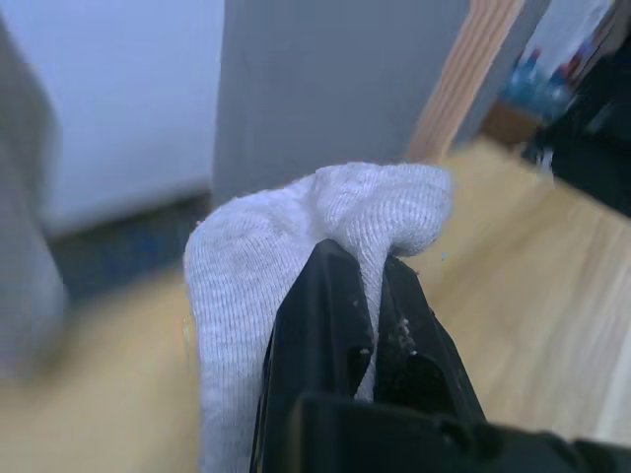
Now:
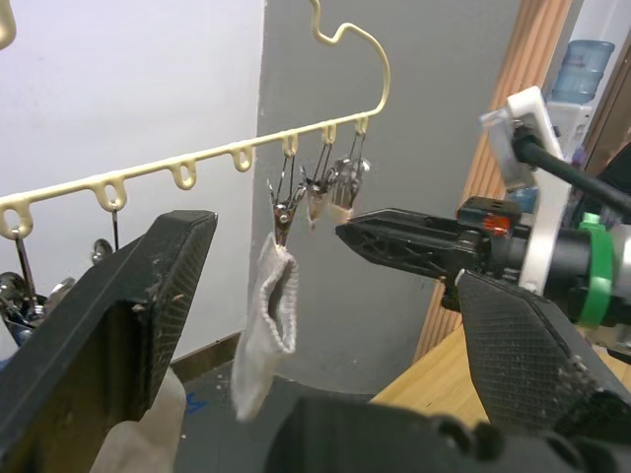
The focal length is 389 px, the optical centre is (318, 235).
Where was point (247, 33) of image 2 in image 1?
out of view
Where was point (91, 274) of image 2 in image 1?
on the gripper
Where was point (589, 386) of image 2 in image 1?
on the gripper
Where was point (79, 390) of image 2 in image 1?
on the gripper
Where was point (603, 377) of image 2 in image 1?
on the gripper
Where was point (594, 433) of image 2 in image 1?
on the gripper
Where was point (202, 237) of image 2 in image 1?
on the gripper
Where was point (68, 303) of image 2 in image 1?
on the gripper
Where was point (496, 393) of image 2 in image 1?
on the gripper
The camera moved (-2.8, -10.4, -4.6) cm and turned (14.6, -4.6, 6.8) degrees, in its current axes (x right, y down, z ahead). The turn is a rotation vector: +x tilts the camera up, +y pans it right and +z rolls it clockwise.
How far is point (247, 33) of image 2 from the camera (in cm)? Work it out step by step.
Match in image 1: out of view, so can't triangulate
Estimated depth ≈ 85.6 cm
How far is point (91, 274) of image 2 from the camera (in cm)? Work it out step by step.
Match in image 1: it moves with the camera, so can't triangulate
Estimated depth ≈ 6.7 cm
